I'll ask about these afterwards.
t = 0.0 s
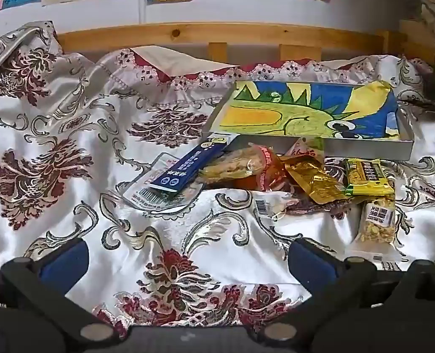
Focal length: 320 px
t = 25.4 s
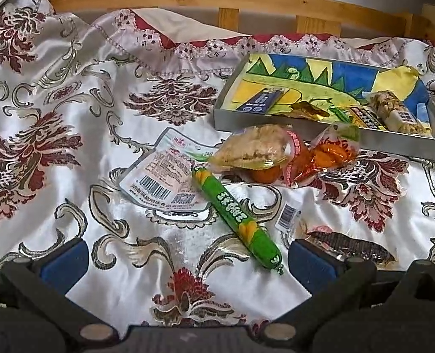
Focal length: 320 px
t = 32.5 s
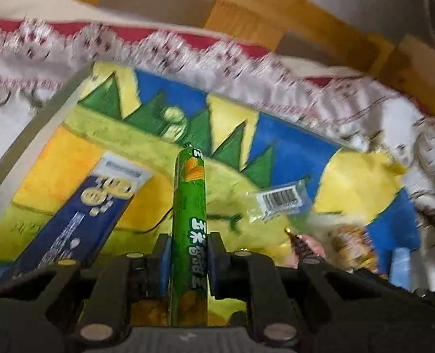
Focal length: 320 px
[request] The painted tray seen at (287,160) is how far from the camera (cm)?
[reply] 30.8
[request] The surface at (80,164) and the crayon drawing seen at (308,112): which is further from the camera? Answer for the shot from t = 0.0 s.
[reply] crayon drawing seen at (308,112)
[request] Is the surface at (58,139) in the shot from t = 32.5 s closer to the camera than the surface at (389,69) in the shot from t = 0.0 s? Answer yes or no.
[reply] Yes
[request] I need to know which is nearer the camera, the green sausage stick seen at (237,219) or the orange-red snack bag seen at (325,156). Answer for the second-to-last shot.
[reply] green sausage stick
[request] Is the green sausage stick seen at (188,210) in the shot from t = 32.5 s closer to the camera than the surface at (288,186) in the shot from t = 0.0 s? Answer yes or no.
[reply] Yes
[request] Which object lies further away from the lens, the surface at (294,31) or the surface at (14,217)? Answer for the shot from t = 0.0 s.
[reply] surface at (294,31)
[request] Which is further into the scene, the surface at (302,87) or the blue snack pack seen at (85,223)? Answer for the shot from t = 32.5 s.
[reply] surface at (302,87)
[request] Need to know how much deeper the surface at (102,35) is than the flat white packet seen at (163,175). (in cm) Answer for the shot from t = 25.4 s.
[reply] 18.9
